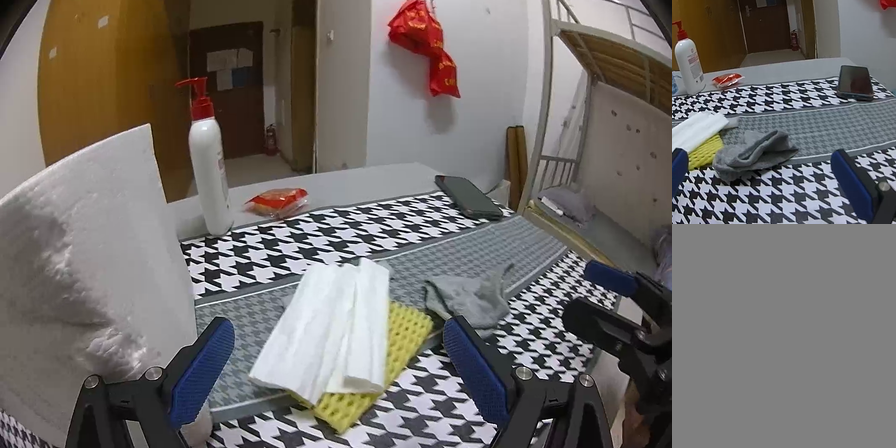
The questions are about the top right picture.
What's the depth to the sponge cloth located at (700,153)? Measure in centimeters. 21.7 centimeters
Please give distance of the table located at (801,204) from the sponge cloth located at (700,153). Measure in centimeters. 14.5 centimeters
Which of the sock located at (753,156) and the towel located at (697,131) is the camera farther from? the towel
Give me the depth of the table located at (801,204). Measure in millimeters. 147 millimeters
